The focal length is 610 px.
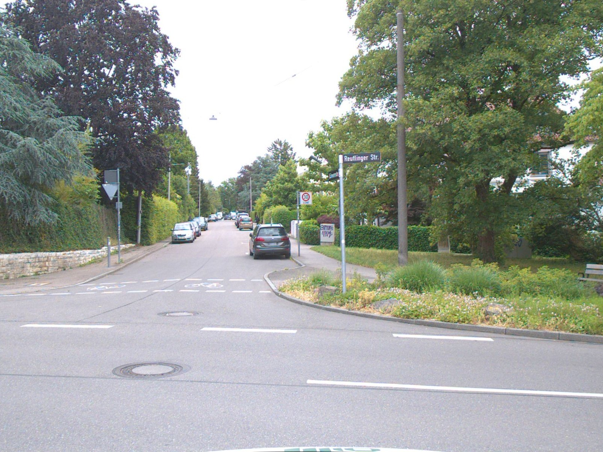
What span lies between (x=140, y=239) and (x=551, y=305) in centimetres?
3663

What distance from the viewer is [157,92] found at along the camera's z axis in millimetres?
38540

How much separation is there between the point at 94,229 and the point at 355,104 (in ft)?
53.9

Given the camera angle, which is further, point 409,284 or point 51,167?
point 51,167

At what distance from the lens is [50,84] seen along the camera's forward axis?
1523 inches

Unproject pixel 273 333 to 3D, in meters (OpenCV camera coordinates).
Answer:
(-0.43, 1.57, 9.32)

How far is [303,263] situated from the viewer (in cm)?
2464

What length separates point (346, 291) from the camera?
1278 centimetres

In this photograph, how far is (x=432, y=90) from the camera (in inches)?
855

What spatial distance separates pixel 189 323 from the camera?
33.9 feet

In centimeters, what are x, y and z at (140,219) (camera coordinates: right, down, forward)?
(-1147, -49, 4331)

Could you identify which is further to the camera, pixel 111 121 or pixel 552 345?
pixel 111 121

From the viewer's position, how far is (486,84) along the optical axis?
2142 cm

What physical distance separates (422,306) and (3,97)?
55.8 ft

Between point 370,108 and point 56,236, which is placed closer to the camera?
point 56,236

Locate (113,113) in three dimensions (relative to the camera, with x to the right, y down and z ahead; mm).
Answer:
(-11142, -6366, 35983)

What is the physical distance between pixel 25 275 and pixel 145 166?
16.0 metres

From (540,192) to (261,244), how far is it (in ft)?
40.0

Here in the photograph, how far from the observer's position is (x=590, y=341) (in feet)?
30.1

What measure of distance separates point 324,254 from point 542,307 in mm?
20379

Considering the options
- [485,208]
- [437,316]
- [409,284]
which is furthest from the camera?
[485,208]

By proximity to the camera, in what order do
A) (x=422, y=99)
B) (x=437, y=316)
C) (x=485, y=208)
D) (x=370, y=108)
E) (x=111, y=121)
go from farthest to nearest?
(x=111, y=121), (x=370, y=108), (x=422, y=99), (x=485, y=208), (x=437, y=316)

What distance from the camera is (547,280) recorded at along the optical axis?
13197mm
